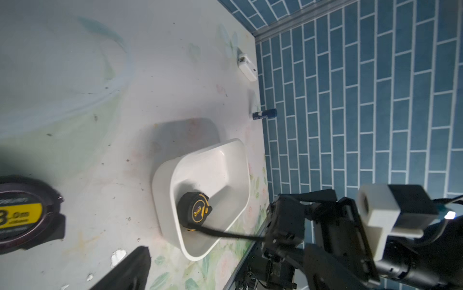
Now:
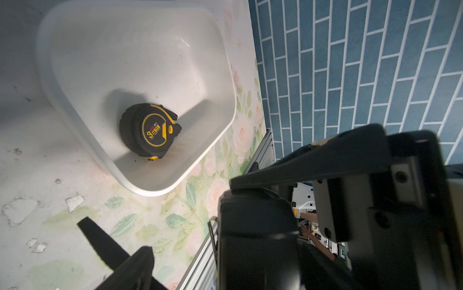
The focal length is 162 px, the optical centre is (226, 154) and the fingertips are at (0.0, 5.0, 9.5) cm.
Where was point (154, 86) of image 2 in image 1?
[199, 178]
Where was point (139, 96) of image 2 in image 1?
[190, 185]
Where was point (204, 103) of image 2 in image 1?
[226, 188]
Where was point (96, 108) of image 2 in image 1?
[171, 195]
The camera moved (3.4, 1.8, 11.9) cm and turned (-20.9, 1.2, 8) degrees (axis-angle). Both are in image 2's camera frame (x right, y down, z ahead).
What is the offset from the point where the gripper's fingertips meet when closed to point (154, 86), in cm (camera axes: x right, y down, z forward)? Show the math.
Same point in image 1: (199, 178)
Lens distortion: small
Without the rotation = (199, 178) rotated by (20.9, -1.2, -8) degrees = (195, 122)
Parallax in x = 195 − 154 = 41 px
Pixels from centre = 195 − 226 = -31 px
Depth = (focal length × move right − pixels from centre × move ahead) ÷ parallax = (162 × 3.4 − (-31) × 11.9) ÷ 41 = (550.8 − (-368.9)) ÷ 41 = 919.7 ÷ 41 = 22.4 cm
Right of the camera ≈ -9.9 cm
Down from the camera ≈ -8.9 cm
Offset = (right, down, depth) − fingertips = (-9.9, -8.9, 22.4) − (0.0, 5.0, 9.5) = (-9.9, -13.9, 12.9) cm
If I closed now, would that point be between the fingertips? no
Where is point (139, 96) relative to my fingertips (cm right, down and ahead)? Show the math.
Same point in image 1: (190, 185)
Lens distortion: small
Without the rotation = (190, 185) rotated by (20.9, -1.2, -8) degrees = (187, 130)
Parallax in x = 187 − 139 = 48 px
Pixels from centre = 187 − 226 = -39 px
Depth = (focal length × move right − pixels from centre × move ahead) ÷ parallax = (162 × 3.4 − (-39) × 11.9) ÷ 48 = (550.8 − (-464.1)) ÷ 48 = 1014.9 ÷ 48 = 21.1 cm
Right of the camera ≈ -11.2 cm
Down from the camera ≈ -7.2 cm
Offset = (right, down, depth) − fingertips = (-11.2, -7.2, 21.1) − (0.0, 5.0, 9.5) = (-11.2, -12.2, 11.6) cm
If I closed now, would that point be between the fingertips? no
